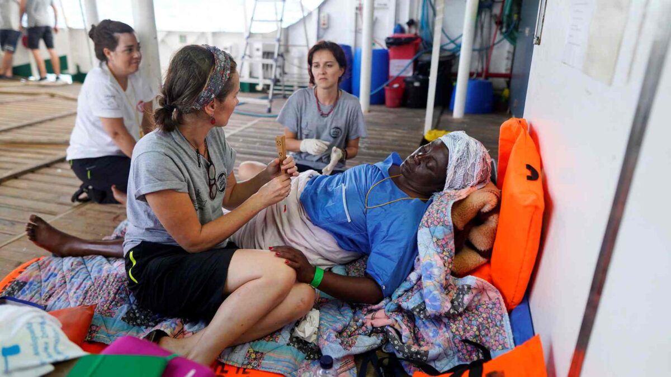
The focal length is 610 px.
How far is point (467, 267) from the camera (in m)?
1.956
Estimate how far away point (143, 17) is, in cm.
317.9
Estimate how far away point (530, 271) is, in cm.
179.1
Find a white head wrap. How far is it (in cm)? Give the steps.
Pixel: (466, 162)
Opposite edges: (457, 130), (473, 186)
Span in pixels = sqrt((473 - 457)^2 + (186 - 130)^2) = 58 px
True span ≈ 18.5 cm
Distance = focal length * true span / span in pixels = 610 * 18.5 / 58 = 194.6 cm
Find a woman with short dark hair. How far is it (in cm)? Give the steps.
Pixel: (109, 114)
Opposite edges: (97, 202), (121, 22)
Span in pixels = sqrt((121 - 97)^2 + (202 - 22)^2) = 182 px
True span ≈ 86.0 cm
Distance = focal length * true span / span in pixels = 610 * 86.0 / 182 = 288.2 cm
